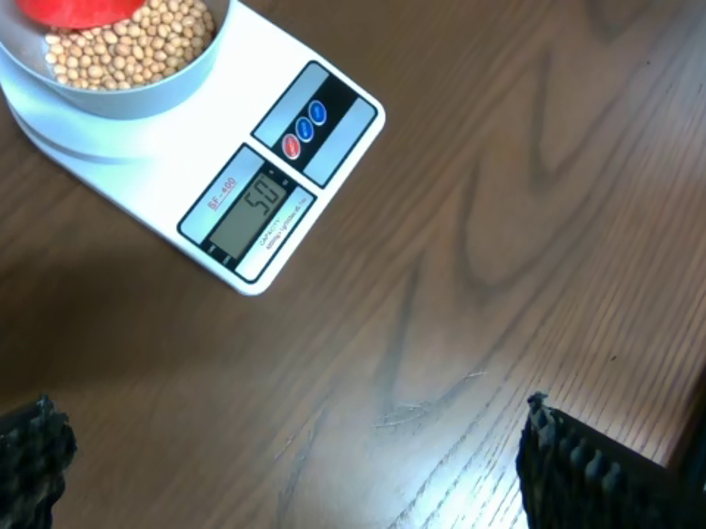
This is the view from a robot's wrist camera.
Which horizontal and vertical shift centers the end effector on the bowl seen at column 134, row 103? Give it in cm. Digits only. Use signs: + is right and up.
-8.1, +4.1
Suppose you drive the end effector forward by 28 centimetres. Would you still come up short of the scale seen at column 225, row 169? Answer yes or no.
no
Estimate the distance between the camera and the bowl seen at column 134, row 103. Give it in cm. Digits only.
23.3
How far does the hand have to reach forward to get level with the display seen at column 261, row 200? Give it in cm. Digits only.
19.9
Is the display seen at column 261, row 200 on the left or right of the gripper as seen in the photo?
left
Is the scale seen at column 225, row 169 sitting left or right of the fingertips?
left
